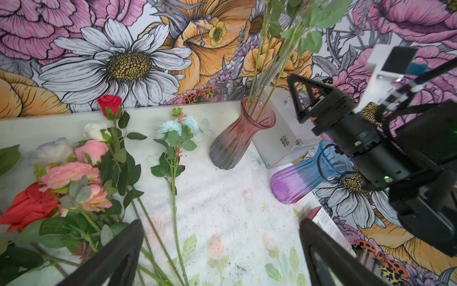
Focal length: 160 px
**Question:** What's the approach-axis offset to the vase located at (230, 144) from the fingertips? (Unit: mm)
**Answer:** 330 millimeters.

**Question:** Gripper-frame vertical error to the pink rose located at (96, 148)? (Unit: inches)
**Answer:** Down by 3.4 inches.

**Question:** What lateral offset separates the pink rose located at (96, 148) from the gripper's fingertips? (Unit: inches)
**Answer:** Left by 10.8 inches.

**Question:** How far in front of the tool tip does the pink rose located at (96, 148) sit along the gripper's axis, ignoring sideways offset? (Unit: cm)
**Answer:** 23.8 centimeters.

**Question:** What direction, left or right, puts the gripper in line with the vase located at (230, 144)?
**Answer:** Right.

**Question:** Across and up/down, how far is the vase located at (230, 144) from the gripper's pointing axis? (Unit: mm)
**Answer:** Right by 20 millimeters / down by 127 millimeters.

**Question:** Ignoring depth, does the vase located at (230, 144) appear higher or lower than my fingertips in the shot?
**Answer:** Higher.

